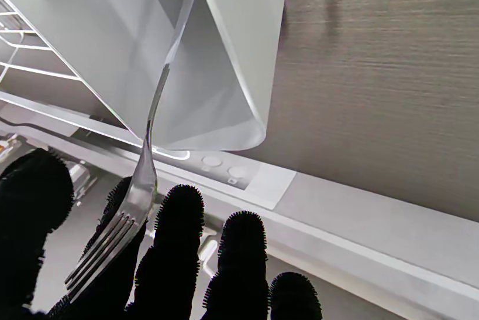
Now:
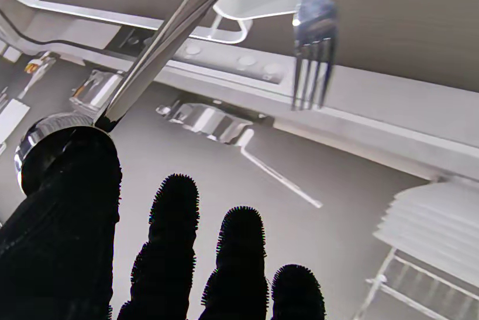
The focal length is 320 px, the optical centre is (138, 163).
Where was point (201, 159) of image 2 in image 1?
hidden
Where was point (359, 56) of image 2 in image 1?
[328, 168]
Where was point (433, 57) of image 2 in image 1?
[407, 178]
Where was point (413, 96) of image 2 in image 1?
[391, 216]
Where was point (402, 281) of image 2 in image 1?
out of view
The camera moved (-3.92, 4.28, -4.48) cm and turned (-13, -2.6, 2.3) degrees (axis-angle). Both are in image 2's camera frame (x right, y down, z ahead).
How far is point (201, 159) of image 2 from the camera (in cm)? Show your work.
Same point in image 1: hidden, so can't triangulate
Depth ≈ 41.5 cm
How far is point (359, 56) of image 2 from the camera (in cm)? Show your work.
Same point in image 1: (328, 168)
Lens distortion: small
Corrected for the turn = (328, 168) rotated by (13, 2.6, -2.3) degrees = (352, 85)
Disparity in y = 85 − 56 = 29 px
Pixels from centre = 85 − 163 = -78 px
Depth = (focal length × move down − pixels from centre × move ahead) ÷ disparity = (320 × 4.28 − (-78) × (-4.48)) ÷ 29 = (1369.6 − 349.44) ÷ 29 = 1020.16 ÷ 29 = 35.2 cm
